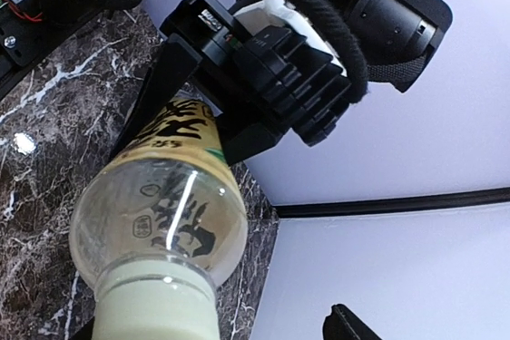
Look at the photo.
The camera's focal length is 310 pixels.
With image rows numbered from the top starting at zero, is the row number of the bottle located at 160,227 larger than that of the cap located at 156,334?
No.

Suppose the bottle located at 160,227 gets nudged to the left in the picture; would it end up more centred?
No.

